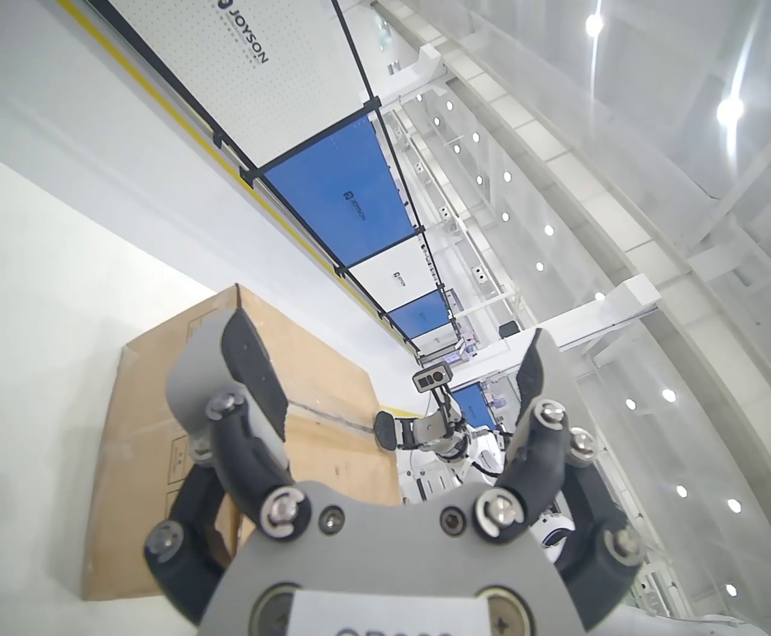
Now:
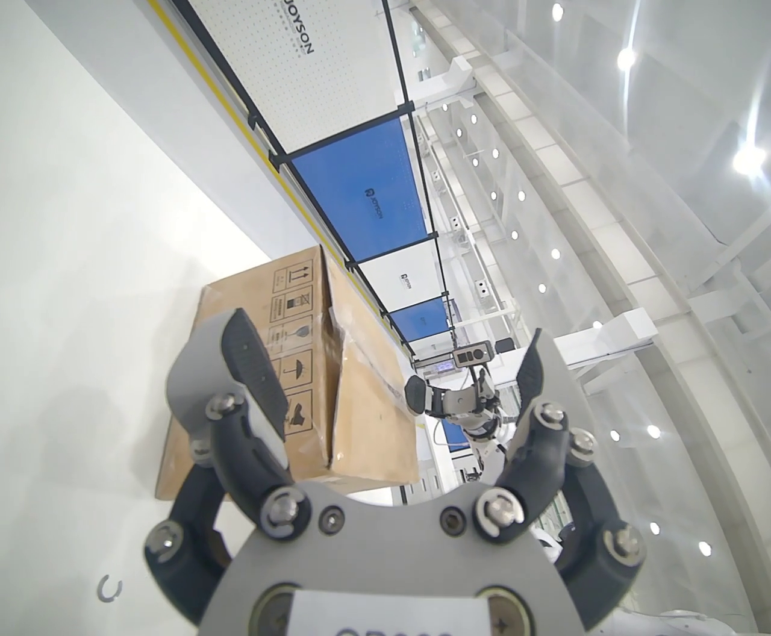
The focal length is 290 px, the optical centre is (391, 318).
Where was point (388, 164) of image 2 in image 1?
[363, 164]
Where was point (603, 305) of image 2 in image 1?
[603, 275]
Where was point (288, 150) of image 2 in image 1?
[259, 164]
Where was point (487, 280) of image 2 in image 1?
[484, 266]
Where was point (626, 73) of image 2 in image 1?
[595, 38]
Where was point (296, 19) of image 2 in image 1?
[245, 29]
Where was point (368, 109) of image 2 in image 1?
[334, 111]
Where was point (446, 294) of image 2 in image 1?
[441, 286]
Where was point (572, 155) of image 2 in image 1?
[552, 129]
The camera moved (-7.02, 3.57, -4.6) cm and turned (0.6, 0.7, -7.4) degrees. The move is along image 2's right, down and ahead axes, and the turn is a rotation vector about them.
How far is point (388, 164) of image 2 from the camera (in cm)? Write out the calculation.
Match in image 1: (363, 164)
Lens distortion: small
Without the rotation = (363, 164) rotated by (-0.6, -0.7, 7.4) degrees = (379, 165)
Shift in x = 379 - 388 = -9 px, too small to triangulate
Depth by eye ~ 249.8 cm
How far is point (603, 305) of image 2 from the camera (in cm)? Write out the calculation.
Match in image 1: (603, 275)
Lens distortion: small
Without the rotation = (603, 275) rotated by (-0.6, -0.7, 7.4) degrees = (601, 306)
Shift in x = 601 - 603 = -2 px, too small to triangulate
Depth by eye ~ 551.2 cm
